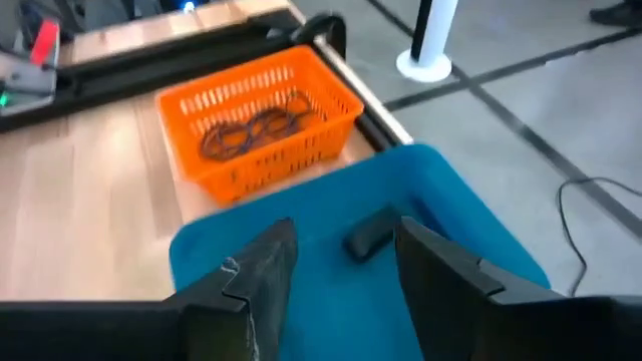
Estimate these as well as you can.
Input: Give me the side offset to the blue basket at (451, 231), measured from the fingertips. Report lengths in cm.
Output: right 8.4 cm
Input: Do you know how far the fingertips are from the orange basket at (262, 125)? Report lengths in cm.
Output: 24.3 cm
Input: Let me know the depth of the blue basket at (451, 231). Report lengths in cm.
Output: 23.3 cm
